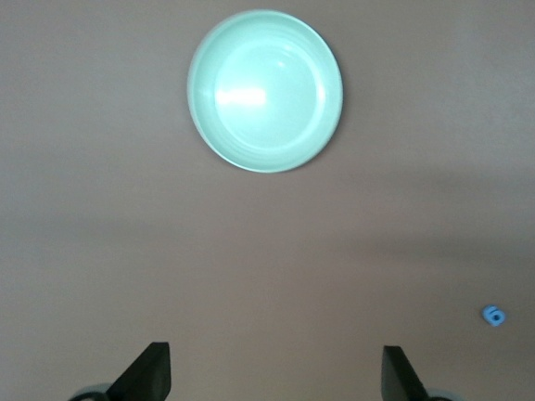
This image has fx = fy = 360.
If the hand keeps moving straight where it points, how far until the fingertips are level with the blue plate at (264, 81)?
0.340 metres.
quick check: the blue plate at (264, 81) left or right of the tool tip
Left.
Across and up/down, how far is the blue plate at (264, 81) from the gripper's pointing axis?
Left: 0.037 metres and up: 0.229 metres.
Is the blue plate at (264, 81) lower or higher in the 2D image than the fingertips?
Higher.
